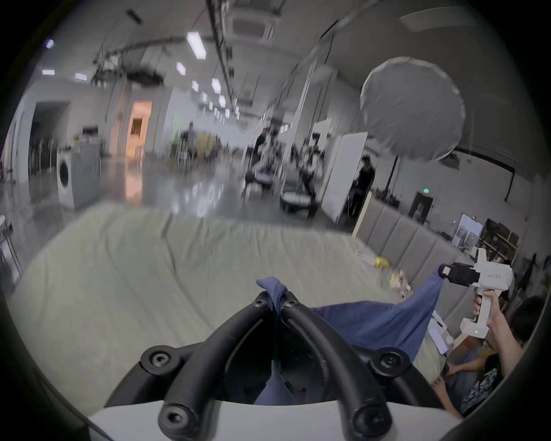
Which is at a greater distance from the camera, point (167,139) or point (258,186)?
point (167,139)
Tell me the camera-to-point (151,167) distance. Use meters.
3.87
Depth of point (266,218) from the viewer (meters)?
2.52
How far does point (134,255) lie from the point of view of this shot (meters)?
0.47
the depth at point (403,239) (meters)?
0.83
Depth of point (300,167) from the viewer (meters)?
2.67
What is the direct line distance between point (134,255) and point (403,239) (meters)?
1.41
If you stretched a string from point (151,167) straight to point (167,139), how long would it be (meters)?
2.36
